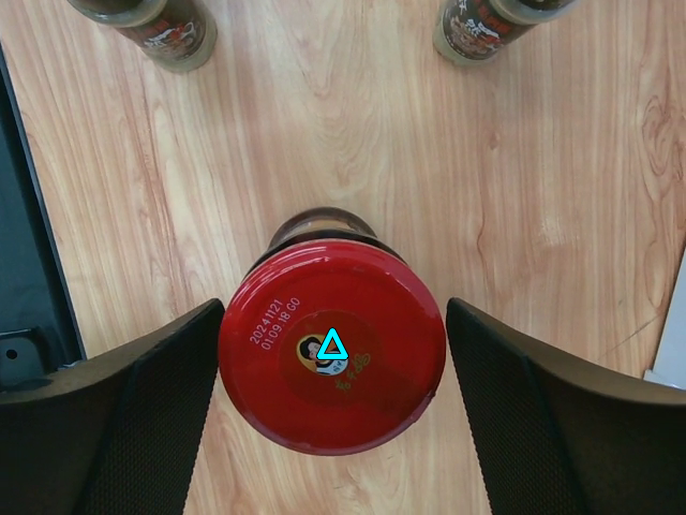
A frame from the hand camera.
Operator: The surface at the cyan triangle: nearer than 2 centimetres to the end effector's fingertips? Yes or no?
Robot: No.
